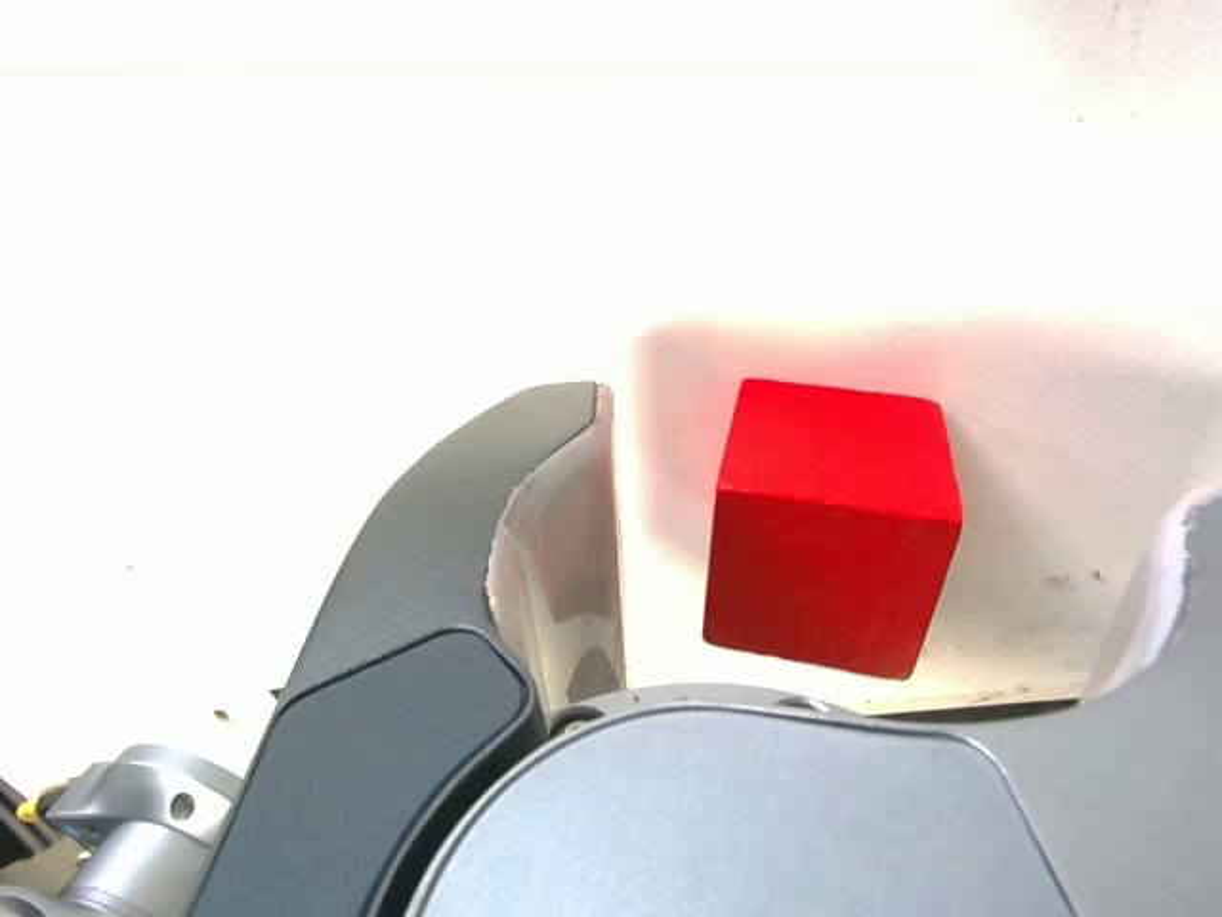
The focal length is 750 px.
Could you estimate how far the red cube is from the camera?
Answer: 0.121 metres
